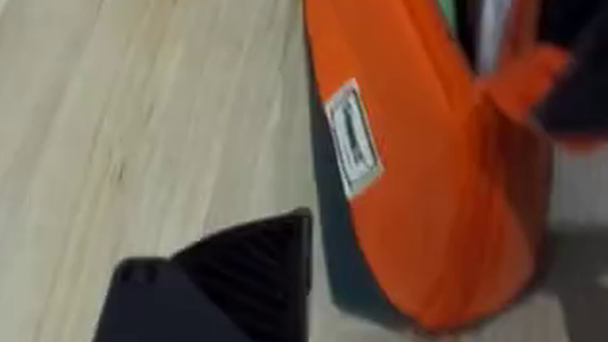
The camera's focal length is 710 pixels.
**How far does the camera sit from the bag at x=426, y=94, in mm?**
201

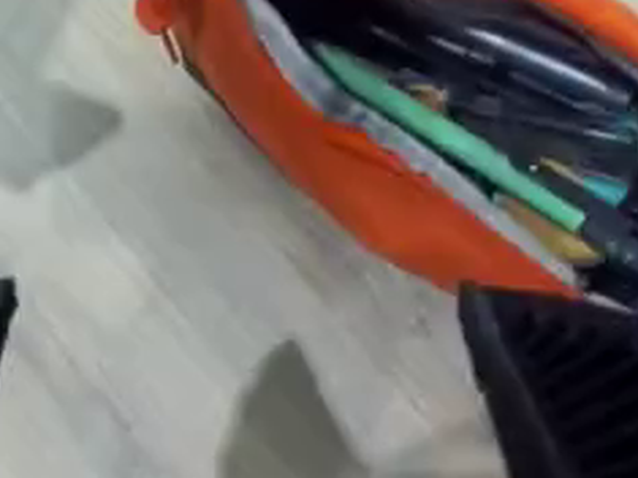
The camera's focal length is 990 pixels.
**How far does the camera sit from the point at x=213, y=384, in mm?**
394

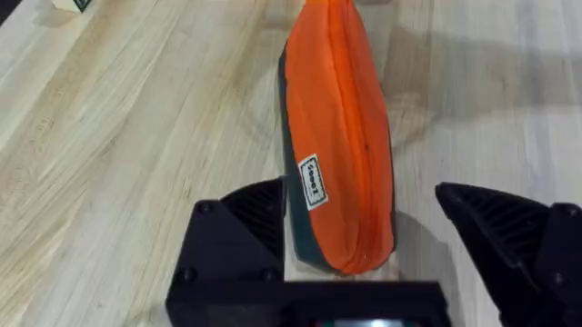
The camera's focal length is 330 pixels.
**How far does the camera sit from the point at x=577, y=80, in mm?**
345

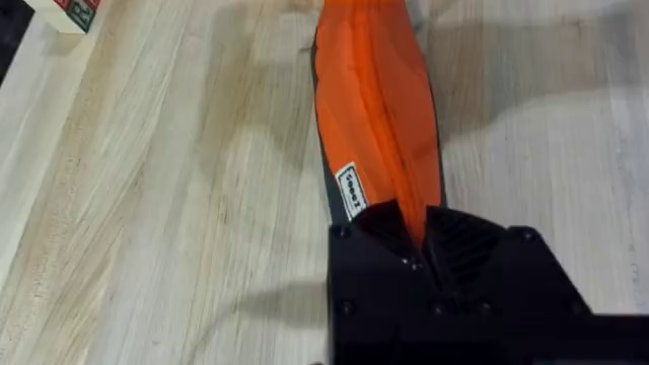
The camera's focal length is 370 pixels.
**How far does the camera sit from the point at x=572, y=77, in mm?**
294

